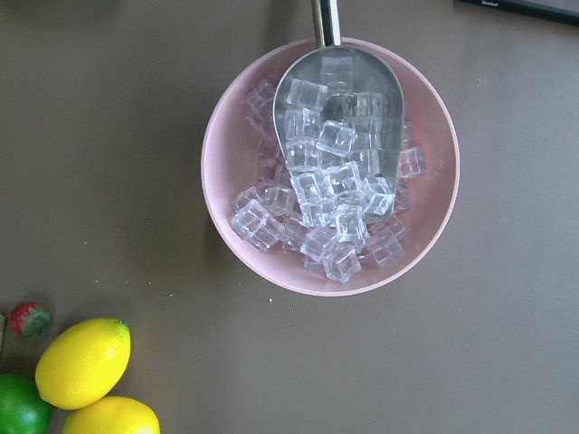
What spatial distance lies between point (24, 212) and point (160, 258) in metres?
0.137

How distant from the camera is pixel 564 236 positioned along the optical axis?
0.429 metres

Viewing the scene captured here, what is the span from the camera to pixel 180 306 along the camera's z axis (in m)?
0.414

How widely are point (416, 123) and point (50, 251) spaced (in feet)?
1.191

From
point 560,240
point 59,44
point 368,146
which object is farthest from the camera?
point 560,240

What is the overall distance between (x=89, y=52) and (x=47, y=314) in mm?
253

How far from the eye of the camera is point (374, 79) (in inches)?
12.47

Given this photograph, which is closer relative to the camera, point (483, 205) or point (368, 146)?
point (368, 146)

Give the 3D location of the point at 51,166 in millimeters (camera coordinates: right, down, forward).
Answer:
(-232, -47, 404)

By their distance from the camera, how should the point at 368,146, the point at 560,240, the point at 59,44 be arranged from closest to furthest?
1. the point at 368,146
2. the point at 59,44
3. the point at 560,240

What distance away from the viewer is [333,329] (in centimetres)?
42.1

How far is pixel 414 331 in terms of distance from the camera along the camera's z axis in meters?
0.425

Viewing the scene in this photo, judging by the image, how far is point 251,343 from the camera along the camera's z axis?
41.8 centimetres

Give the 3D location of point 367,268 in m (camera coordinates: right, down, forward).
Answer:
(0.064, 0.044, 0.348)

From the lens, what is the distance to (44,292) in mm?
407

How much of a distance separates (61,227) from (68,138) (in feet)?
0.283

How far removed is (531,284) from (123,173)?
16.75 inches

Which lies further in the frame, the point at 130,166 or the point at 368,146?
the point at 130,166

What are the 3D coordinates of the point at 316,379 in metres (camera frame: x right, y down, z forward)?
(0.026, 0.165, 0.422)

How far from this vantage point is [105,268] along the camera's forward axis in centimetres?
40.9

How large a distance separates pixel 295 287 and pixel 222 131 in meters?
0.136

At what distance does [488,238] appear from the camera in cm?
42.5

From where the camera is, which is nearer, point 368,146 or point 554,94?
point 368,146
